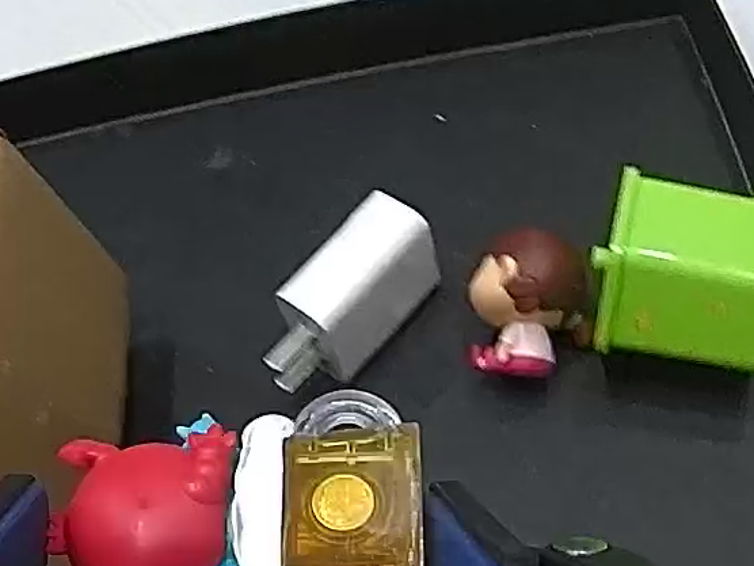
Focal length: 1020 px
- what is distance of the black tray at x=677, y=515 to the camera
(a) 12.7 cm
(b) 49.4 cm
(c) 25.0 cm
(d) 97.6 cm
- c
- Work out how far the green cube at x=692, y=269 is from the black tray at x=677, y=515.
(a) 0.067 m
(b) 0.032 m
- a
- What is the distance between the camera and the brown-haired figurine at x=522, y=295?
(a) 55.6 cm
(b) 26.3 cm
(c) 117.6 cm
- b
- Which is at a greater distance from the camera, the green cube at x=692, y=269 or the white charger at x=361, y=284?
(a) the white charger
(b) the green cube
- a
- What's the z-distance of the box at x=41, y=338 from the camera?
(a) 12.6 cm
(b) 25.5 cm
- b
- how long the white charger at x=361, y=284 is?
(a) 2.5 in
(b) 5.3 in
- a
